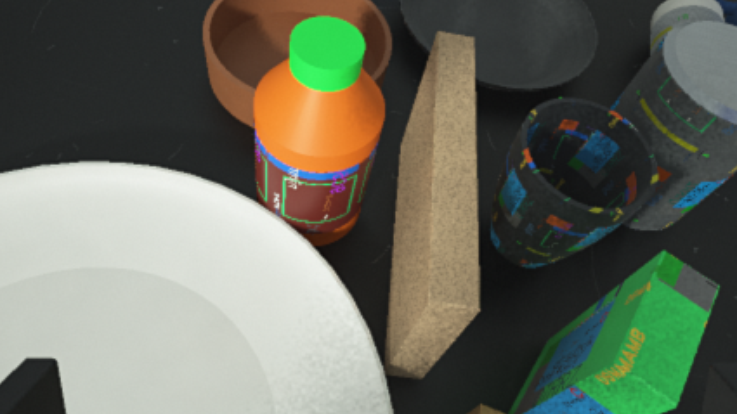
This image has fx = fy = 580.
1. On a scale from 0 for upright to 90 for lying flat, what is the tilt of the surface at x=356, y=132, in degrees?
34°.
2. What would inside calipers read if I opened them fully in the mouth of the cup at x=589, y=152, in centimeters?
6.2 centimetres.
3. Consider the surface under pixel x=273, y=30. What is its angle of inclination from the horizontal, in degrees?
0°.
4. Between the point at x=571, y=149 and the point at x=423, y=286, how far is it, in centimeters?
14.3 centimetres.
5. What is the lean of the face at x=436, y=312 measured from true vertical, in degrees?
1°.
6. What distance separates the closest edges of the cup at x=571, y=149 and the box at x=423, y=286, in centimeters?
2.5 centimetres.
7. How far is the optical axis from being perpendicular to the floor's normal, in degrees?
59°.
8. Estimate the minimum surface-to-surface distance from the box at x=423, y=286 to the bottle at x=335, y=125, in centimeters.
2.1 centimetres.
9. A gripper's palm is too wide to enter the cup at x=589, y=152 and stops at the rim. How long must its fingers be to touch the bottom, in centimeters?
8.2 centimetres.
